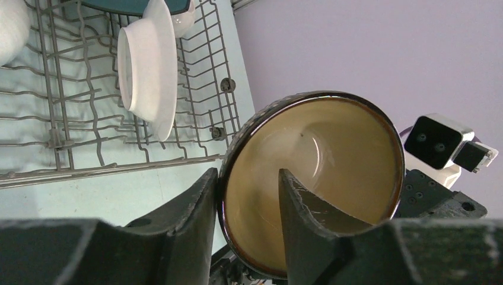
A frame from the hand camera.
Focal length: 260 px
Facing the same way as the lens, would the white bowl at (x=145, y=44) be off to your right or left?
left

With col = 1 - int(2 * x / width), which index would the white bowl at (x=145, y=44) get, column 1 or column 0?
column 1

